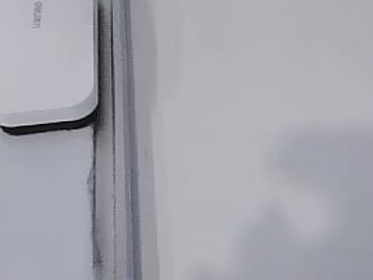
**Camera-to-spot at column 216, row 86 range? A rough figure will do.**
43 centimeters

**How far away does the spot at column 250, row 197 sit from the point where this was shot? A rough figure will do.**
37 centimeters

**If I'm looking through this camera, how far away is the spot at column 201, row 113? A rough figure will do.**
42 centimeters

**From where this photo was taken, how far away is the spot at column 214, row 114? A rough figure will do.**
42 centimeters

